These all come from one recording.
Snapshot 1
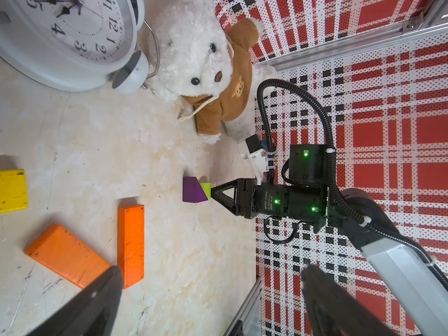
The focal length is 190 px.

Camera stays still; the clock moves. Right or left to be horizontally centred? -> right
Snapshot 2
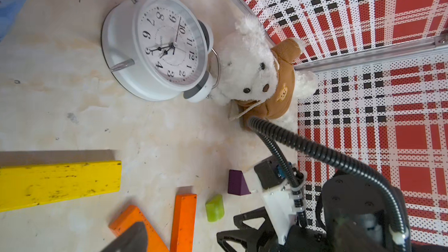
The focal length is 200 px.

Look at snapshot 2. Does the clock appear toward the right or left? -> left
